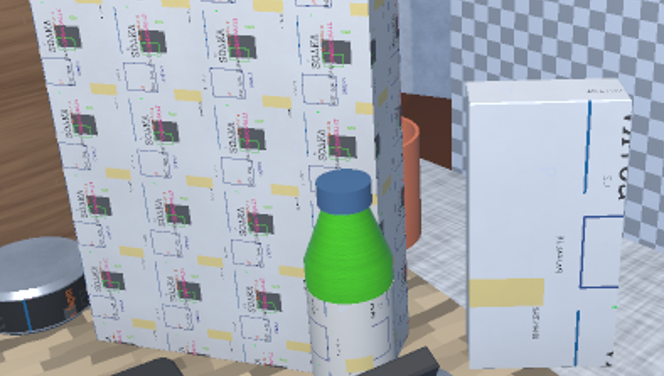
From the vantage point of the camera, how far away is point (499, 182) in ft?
1.708

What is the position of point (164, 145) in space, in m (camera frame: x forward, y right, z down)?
(0.551, -0.099, -0.026)

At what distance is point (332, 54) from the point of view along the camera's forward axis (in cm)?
48.7

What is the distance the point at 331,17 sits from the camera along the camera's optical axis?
0.478 meters

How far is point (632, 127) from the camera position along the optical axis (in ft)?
2.798

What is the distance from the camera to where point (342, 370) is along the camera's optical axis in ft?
1.681

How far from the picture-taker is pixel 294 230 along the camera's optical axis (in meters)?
0.546

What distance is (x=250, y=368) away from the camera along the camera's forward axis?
600 mm

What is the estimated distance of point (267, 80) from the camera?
50.8 cm

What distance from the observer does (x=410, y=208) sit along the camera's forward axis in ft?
2.334

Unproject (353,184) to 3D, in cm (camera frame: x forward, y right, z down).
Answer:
(48.3, 1.2, -0.2)
